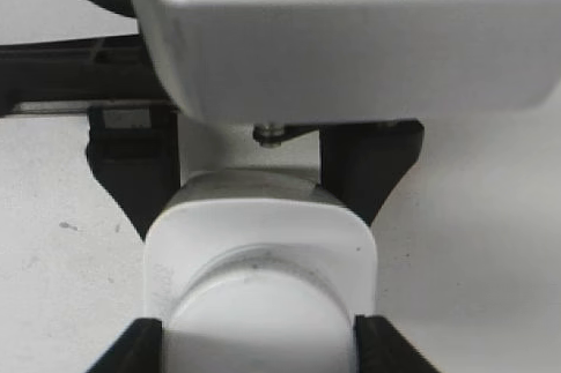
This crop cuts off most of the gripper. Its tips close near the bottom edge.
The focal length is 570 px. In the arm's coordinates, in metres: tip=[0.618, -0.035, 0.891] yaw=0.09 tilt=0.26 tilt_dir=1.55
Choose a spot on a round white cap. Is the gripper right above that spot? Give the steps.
Round white cap: pixel (259, 365)
Spot straight below the gripper: (260, 360)
Offset right in the picture ~ -0.001 m
Offset up in the picture ~ 0.005 m
Picture right, in the arm's axes = (cos(yaw), sin(yaw)) = (cos(0.09), sin(0.09)) = (0.996, 0.090)
Picture up, in the arm's axes = (-sin(yaw), cos(yaw)) = (-0.090, 0.996)
Move = offset right * picture right + offset up * picture up = -0.001 * (0.996, 0.090) + 0.005 * (-0.090, 0.996) = (-0.001, 0.005) m
Goal = tip + move = (0.618, -0.035) + (-0.001, 0.005) = (0.617, -0.030) m
Length of the move = sqrt((-0.001)**2 + 0.005**2) = 0.005 m
Lined up (within 0.02 m)? 0.005 < 0.02, so yes
